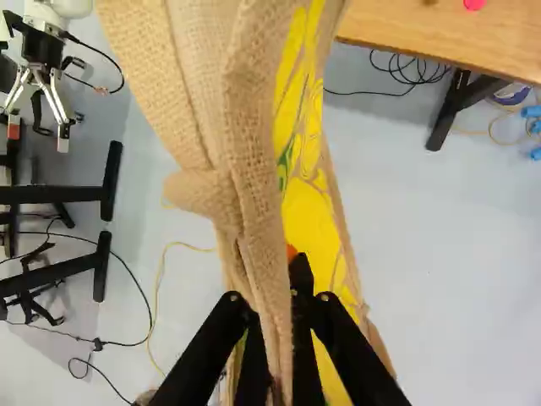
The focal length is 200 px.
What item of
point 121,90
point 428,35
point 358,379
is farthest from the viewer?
point 121,90

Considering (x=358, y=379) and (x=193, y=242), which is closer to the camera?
(x=358, y=379)

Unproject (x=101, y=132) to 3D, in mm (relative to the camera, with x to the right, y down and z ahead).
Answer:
(-1313, -598, 1458)

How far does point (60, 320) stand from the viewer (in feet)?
5.449

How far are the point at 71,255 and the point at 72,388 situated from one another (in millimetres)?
1321

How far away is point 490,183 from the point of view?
1035mm

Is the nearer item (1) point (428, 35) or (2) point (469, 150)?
(1) point (428, 35)

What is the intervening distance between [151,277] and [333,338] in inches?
68.00

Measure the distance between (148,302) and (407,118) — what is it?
209.9cm

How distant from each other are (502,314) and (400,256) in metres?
0.651

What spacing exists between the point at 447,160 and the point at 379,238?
544 mm

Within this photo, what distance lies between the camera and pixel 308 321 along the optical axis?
111mm

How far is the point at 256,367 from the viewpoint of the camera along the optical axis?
0.088 metres

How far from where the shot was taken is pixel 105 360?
1.640 m

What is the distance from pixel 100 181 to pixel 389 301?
7.102 ft

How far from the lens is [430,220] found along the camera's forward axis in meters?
1.106

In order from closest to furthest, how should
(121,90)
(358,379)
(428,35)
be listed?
(358,379) → (428,35) → (121,90)

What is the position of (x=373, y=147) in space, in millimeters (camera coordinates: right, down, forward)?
(533, -365, 1120)

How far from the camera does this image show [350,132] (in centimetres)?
113.6

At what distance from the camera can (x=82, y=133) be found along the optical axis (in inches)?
58.66

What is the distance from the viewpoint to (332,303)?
119 millimetres

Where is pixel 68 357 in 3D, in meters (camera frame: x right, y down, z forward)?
(-1.895, 1.300, 1.724)

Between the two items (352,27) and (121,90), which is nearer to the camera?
(352,27)
